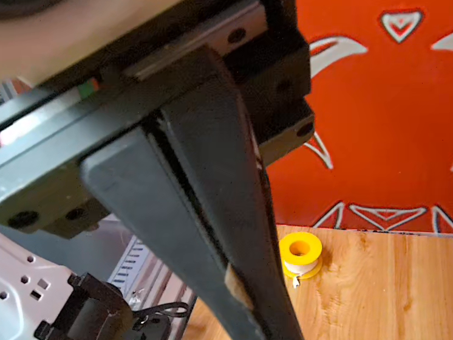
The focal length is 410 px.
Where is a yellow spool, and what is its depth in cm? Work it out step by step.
Location: (300, 247)
Edges: (297, 232), (306, 278)
Size in pixels = √((306 - 297)² + (278 - 232)²) = 47 px
Actual size ≈ 5.9 cm
Distance from the camera = focal length × actual size / size in pixels = 410 × 5.9 / 47 = 51.5 cm
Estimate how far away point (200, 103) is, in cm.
12.6
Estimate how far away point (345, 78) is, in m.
0.51
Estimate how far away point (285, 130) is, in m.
0.16
